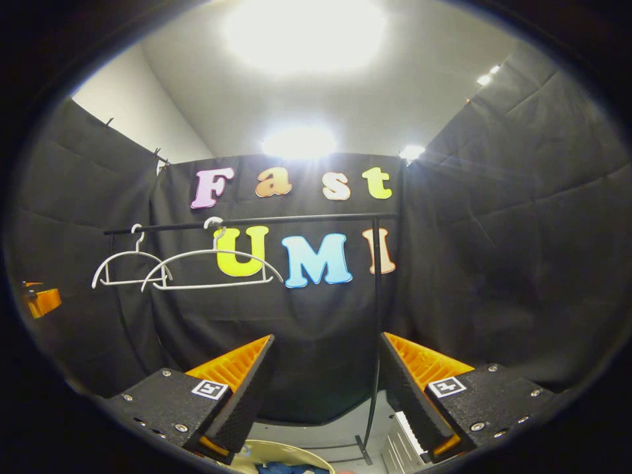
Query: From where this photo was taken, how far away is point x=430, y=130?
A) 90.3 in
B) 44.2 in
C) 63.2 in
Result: A
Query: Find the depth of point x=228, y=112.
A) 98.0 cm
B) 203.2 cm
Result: B
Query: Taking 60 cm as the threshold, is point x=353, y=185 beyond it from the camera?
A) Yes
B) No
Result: A
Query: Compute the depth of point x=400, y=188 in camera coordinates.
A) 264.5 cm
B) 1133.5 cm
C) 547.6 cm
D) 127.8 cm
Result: D
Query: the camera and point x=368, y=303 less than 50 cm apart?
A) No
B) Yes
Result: A
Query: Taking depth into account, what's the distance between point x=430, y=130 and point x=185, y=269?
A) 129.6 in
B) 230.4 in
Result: A
